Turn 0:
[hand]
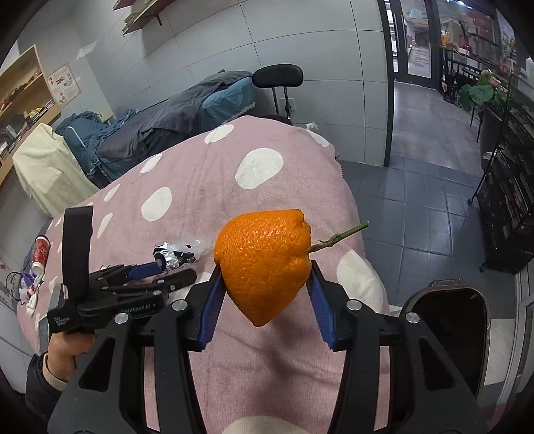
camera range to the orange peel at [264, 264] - 10 centimetres
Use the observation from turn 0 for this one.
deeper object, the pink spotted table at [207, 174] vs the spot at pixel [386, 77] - The spot at pixel [386, 77]
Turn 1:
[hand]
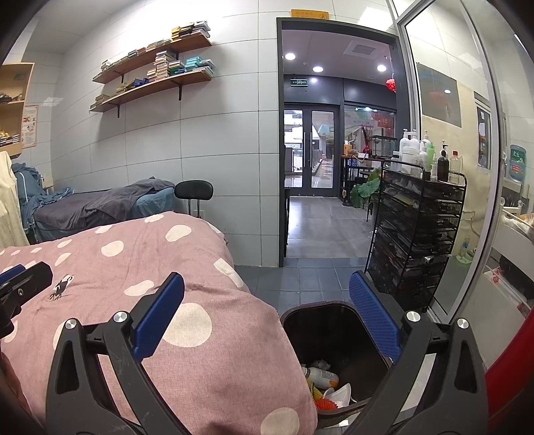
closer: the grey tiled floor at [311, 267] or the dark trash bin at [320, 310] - The dark trash bin
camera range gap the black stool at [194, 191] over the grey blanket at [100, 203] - 49 centimetres
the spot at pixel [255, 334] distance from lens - 23 centimetres
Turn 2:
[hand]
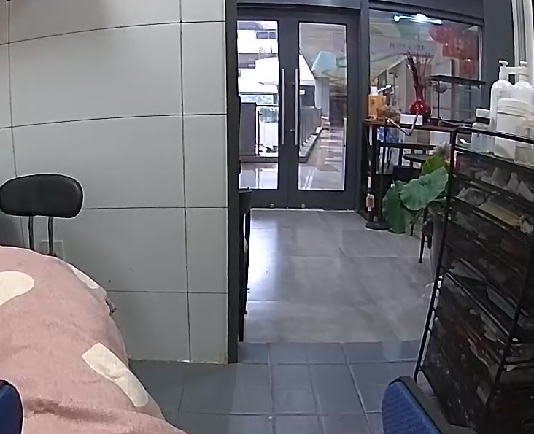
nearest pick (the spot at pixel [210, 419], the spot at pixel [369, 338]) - The spot at pixel [210, 419]
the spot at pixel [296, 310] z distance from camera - 229 centimetres
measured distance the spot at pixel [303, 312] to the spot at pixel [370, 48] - 310 centimetres
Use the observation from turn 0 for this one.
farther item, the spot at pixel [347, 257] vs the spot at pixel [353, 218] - The spot at pixel [353, 218]
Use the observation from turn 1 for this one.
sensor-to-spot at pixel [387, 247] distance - 109 centimetres
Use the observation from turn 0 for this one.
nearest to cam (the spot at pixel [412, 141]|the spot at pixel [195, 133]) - The spot at pixel [195, 133]
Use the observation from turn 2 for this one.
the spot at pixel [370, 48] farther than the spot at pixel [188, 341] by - 273 centimetres
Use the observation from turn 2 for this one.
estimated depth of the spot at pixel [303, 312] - 228 centimetres
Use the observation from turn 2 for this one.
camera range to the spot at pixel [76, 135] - 134 centimetres
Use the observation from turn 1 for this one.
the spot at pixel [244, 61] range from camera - 113 centimetres
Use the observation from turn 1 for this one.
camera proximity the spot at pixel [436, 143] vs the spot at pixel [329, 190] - The spot at pixel [436, 143]
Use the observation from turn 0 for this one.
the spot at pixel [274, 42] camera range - 84 centimetres
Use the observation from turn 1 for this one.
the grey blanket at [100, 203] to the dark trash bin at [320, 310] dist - 112 centimetres
